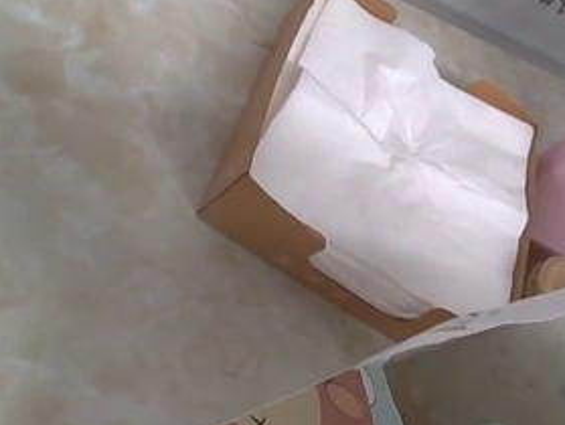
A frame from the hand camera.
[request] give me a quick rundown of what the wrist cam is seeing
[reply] An open brown cardboard box filled with white paper tissues or napkins sits on a beige, marbled surface. Something pink is partly visible at the right edge, and a pale sheet or flap with a colorful printed area cuts across the bottom.
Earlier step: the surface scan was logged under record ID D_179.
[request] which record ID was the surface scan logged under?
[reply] D_179
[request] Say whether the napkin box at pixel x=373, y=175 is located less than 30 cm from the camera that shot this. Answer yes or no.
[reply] no
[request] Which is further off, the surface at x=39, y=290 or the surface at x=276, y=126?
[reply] the surface at x=276, y=126
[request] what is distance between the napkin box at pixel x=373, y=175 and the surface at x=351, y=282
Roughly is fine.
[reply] Somewhere around 8 cm.
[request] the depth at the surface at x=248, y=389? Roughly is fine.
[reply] Around 45 cm.
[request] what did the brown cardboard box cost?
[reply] I can't tell its price from a photo.
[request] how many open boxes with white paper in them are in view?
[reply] There is one.
